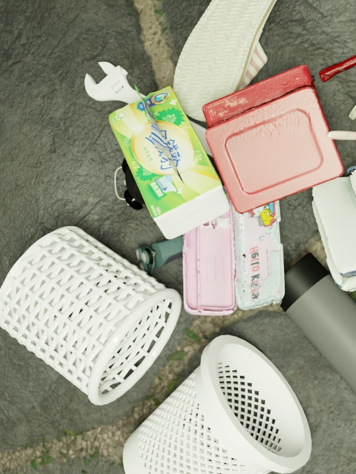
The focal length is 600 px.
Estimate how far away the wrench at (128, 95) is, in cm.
95.3
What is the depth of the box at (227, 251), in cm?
85.6
